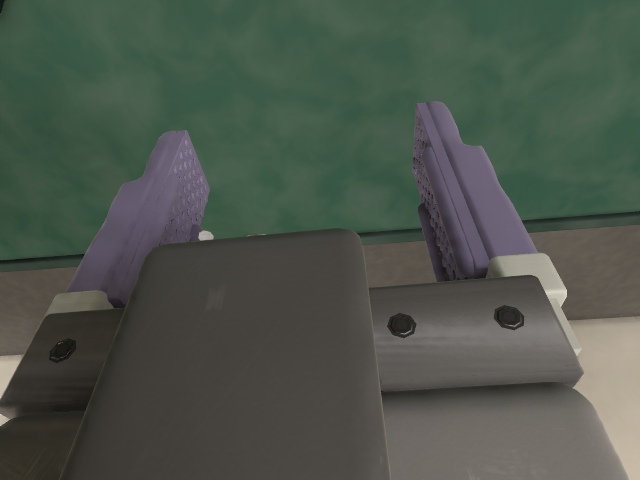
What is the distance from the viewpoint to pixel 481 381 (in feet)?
0.20

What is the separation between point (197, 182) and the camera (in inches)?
5.99

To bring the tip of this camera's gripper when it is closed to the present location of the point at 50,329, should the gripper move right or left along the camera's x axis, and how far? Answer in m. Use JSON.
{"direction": "left", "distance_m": 0.045}

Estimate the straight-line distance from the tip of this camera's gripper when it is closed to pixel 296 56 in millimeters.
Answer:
191

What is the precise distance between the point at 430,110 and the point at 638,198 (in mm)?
403

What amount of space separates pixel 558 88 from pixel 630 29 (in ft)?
0.19

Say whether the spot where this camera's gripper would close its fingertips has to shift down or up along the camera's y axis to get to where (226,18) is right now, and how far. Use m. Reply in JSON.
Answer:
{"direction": "up", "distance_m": 0.125}

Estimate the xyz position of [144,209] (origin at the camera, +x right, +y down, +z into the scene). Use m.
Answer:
(-0.050, -0.009, 0.117)

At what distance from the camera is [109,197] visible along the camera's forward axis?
0.41 meters

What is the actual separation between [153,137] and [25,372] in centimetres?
32.5

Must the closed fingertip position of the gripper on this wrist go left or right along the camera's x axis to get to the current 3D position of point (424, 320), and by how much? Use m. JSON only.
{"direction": "right", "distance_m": 0.024}

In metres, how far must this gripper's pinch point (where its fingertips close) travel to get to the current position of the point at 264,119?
0.21

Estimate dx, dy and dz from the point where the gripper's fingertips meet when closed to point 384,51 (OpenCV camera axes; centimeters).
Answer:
(5.5, -10.9, 15.7)

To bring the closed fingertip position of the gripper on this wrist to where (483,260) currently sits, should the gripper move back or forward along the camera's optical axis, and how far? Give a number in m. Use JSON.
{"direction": "back", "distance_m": 0.064}

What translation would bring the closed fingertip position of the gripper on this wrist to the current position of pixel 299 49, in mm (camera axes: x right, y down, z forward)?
(-10, -110, 155)

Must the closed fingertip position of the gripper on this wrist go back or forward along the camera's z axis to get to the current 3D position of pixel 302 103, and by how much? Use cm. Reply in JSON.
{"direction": "forward", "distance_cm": 18.5}

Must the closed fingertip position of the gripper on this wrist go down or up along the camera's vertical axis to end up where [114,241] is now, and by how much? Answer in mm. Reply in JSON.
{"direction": "down", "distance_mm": 35}

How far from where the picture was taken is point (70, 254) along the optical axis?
467 millimetres

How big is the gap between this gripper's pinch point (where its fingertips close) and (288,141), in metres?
0.22

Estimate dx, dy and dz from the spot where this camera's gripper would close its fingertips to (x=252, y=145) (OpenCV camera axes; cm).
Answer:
(-5.5, -5.1, 21.3)
